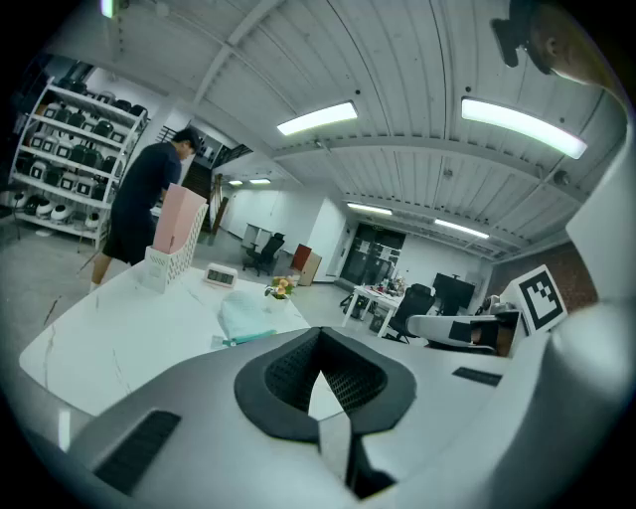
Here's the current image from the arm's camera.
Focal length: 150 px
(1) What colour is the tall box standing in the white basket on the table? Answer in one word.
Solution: Pink
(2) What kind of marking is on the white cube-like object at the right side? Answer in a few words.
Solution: A black-and-white square marker pattern
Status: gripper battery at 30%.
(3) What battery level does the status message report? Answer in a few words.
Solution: 30%
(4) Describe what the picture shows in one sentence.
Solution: A wide-angle view over a gripper shows a white table with a basket, a cloth and a small bunch of flowers, with a person standing by shelves in a workshop-like room.
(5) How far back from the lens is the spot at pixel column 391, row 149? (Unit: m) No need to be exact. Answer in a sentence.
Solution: The spot at pixel column 391, row 149 has a depth from the camera of 1.7 metres.
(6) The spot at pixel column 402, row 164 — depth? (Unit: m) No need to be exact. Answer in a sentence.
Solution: The spot at pixel column 402, row 164 appears at a camera distance of 2.1 metres.
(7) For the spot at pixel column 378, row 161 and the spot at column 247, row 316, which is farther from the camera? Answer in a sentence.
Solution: Of the spot at pixel column 378, row 161 and the spot at column 247, row 316, the one farther from the camera is the spot at pixel column 378, row 161.
